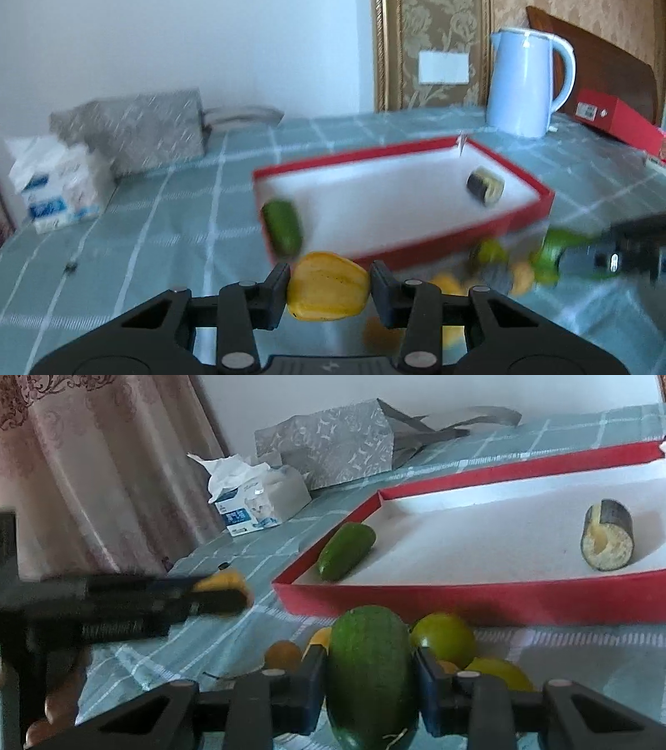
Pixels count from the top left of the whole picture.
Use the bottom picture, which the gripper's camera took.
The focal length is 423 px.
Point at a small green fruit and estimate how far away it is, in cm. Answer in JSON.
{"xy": [346, 543], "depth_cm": 39.0}
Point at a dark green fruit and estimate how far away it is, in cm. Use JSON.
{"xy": [371, 685], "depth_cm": 11.1}
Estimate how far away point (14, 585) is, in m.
0.192
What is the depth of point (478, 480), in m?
0.407
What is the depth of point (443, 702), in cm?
9.3
